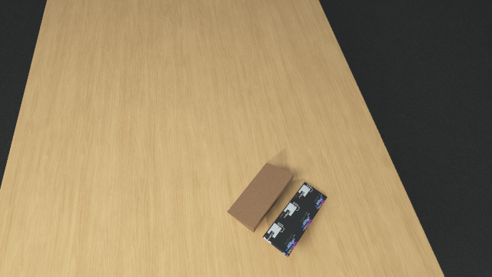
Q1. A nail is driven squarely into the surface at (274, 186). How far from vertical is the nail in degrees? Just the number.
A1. 30

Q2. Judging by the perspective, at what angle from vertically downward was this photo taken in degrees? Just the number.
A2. 29

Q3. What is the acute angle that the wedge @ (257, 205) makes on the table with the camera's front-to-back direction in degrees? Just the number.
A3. 40

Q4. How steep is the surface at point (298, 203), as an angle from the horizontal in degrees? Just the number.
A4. 18

